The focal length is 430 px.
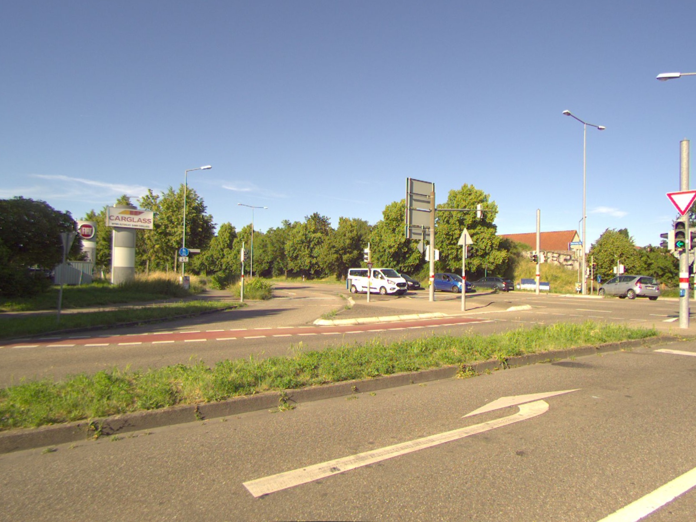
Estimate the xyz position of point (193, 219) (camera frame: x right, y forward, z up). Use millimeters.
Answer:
(-12585, 34213, 3230)

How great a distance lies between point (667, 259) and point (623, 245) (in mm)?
14271

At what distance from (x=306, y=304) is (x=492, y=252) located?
37.2 meters

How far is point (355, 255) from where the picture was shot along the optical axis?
7310 centimetres

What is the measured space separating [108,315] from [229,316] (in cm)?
404

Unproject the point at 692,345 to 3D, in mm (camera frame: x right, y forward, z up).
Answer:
(7516, 9752, -1778)

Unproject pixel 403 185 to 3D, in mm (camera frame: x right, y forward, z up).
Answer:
(3138, 24742, 4162)

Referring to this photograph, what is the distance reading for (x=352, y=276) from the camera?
3384 cm

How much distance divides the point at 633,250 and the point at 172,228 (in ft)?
202

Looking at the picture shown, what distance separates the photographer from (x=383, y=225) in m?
63.9

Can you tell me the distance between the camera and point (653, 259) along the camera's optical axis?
195ft

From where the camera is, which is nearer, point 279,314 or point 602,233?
point 279,314

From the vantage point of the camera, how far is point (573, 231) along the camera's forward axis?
81588 mm

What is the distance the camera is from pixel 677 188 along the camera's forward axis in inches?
541

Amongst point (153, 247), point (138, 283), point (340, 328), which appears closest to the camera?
point (340, 328)

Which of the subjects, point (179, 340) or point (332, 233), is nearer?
point (179, 340)

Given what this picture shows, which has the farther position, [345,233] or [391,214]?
[345,233]

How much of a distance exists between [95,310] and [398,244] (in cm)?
4933

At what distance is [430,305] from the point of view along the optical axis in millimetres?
20556

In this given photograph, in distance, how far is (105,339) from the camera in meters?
10.1

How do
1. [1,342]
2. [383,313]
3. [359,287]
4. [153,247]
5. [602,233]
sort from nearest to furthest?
1. [1,342]
2. [383,313]
3. [359,287]
4. [153,247]
5. [602,233]

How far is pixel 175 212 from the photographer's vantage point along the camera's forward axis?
3295 cm

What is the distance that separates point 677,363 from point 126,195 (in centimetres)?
5487
